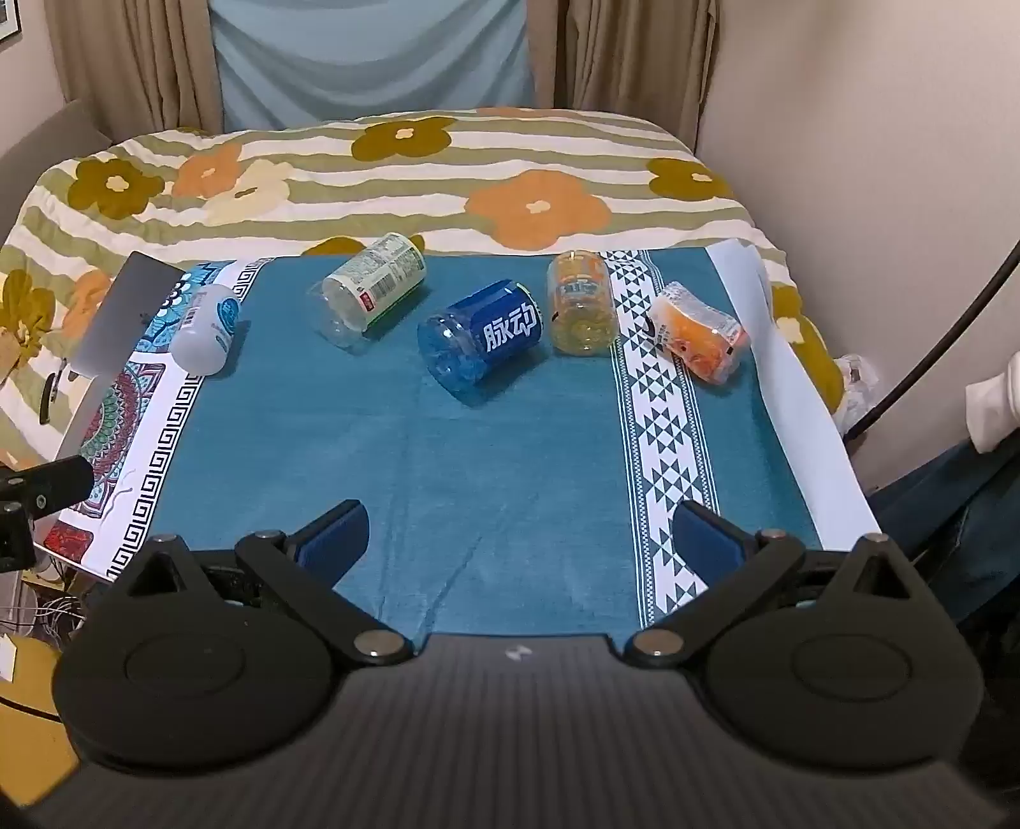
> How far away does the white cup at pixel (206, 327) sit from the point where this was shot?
Approximately 35.9 cm.
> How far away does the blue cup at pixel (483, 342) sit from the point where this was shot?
Approximately 35.0 cm.
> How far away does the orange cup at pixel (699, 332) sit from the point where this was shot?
Approximately 36.7 cm.
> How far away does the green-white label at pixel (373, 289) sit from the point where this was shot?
Approximately 39.2 cm.
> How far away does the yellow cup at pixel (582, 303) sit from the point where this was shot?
Approximately 37.5 cm.
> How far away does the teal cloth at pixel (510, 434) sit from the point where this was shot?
Approximately 36.4 cm.
